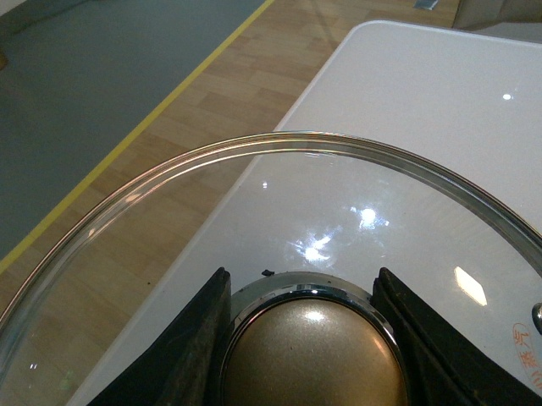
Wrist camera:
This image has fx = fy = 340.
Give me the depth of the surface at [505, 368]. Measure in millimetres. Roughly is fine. 264 millimeters
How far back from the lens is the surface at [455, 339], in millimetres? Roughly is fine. 71 millimeters
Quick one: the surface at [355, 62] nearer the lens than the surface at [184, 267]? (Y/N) N
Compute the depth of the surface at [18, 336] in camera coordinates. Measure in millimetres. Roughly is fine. 133 millimeters
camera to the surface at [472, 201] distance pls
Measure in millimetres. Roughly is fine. 160 millimeters
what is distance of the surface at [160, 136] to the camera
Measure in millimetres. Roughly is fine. 1666 millimeters
